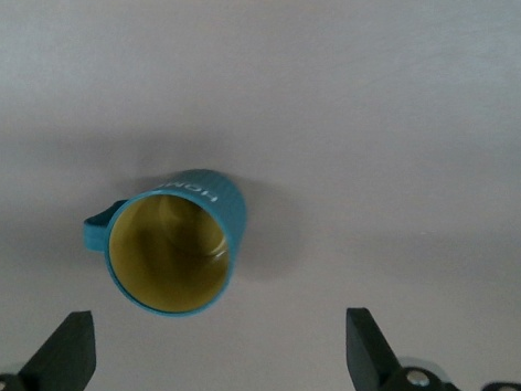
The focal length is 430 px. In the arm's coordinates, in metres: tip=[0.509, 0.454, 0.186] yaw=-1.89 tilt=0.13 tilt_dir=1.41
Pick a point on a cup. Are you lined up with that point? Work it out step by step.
Cup: at (169, 241)
Spot straight below the gripper: (262, 203)
Gap right in the picture ~ -0.077 m
Gap up in the picture ~ -0.034 m
Picture right, in the arm's axes = (cos(yaw), sin(yaw)) = (cos(-1.89), sin(-1.89)) = (-0.314, -0.949)
Picture up, in the arm's axes = (-sin(yaw), cos(yaw)) = (0.949, -0.314)
Move = gap right * picture right + gap up * picture up = -0.077 * (-0.314, -0.949) + (-0.034) * (0.949, -0.314) = (-0.008, 0.084) m
Goal = tip + move = (0.509, 0.454) + (-0.008, 0.084) = (0.501, 0.538) m
Distance to move = sqrt((-0.008)**2 + 0.084**2) = 0.084 m
Lined up (within 0.02 m)? 0.084 >= 0.02, so no
